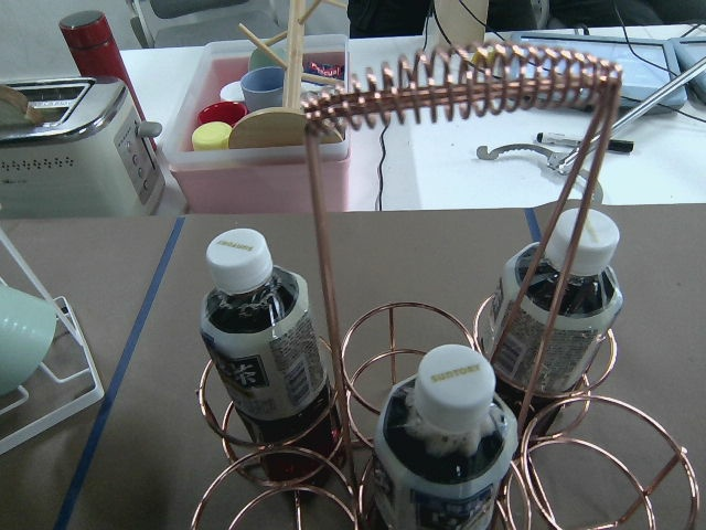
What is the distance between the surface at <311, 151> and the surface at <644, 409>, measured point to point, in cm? ~38.4 centimetres
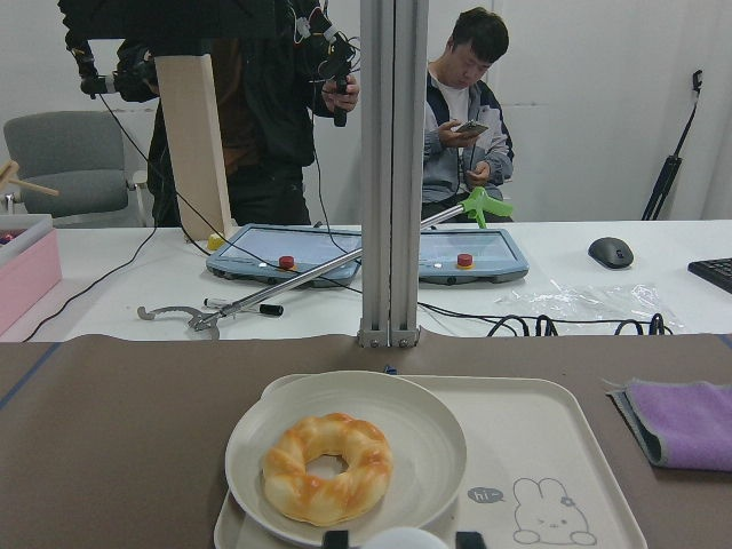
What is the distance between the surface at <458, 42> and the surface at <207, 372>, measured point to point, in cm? ~176.2 centimetres
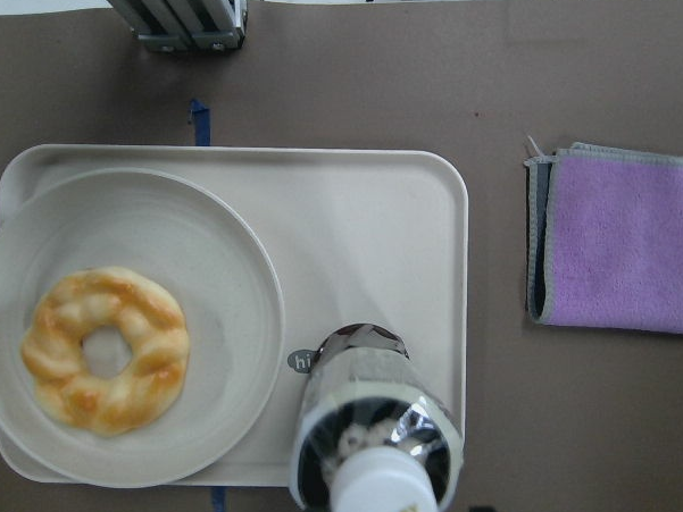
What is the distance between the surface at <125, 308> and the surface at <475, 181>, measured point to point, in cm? ~23.9 centimetres
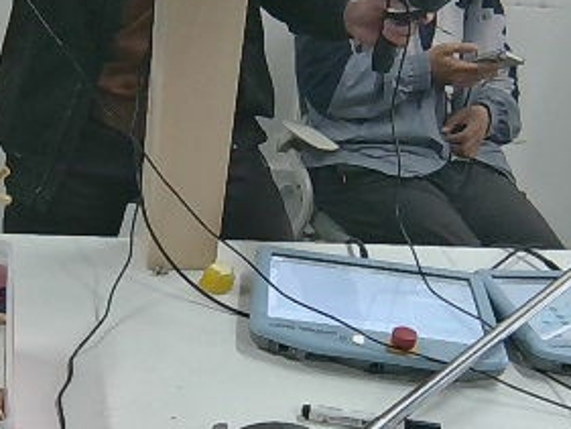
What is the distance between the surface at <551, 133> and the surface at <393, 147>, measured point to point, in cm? ~83.3 centimetres
